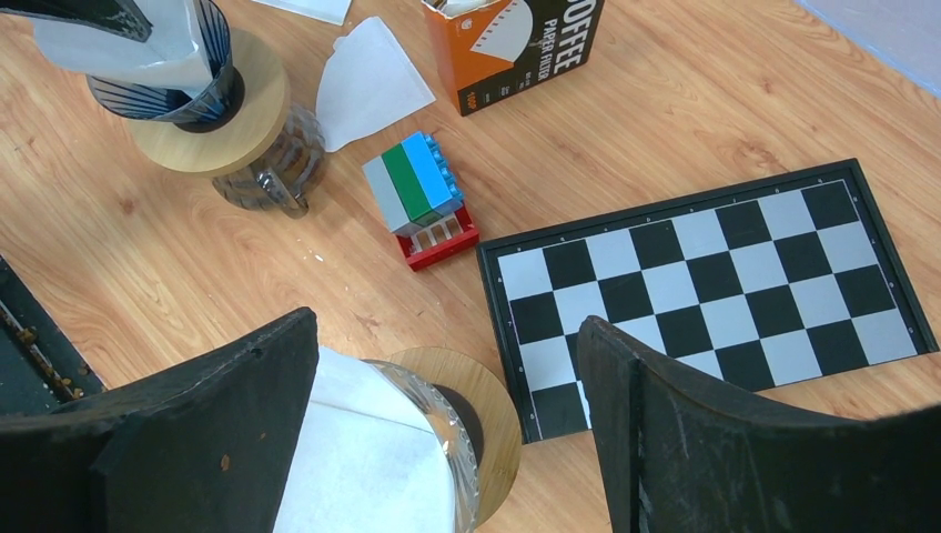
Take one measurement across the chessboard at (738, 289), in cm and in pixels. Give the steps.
Actual size ≈ 31.6 cm
Edge pixels: (498, 344), (897, 254)
Size in the image = √((897 − 498)² + (344 − 254)²) = 409 px
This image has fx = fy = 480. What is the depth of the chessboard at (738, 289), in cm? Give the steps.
Distance = focal length × actual size ÷ size in the image = 480 × 31.6 ÷ 409 = 37.1 cm
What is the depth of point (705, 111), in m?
0.438
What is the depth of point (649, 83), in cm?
44.7
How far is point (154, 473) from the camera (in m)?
0.073
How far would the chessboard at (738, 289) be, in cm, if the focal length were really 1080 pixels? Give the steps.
Distance = focal length × actual size ÷ size in the image = 1080 × 31.6 ÷ 409 = 83.4 cm
